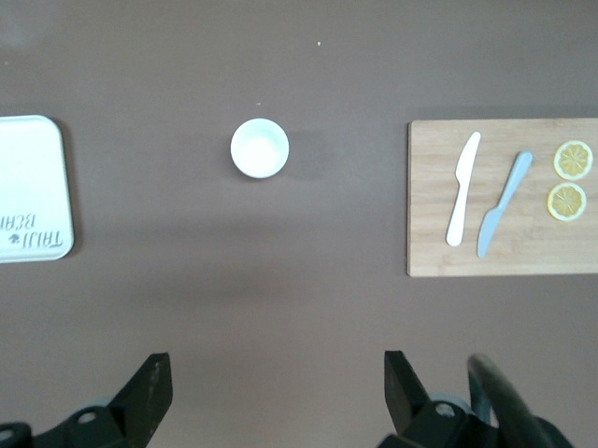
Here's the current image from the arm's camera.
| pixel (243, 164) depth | 508 mm |
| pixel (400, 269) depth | 569 mm |
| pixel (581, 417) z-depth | 592 mm |
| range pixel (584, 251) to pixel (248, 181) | 531 mm |
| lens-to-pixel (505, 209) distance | 548 mm |
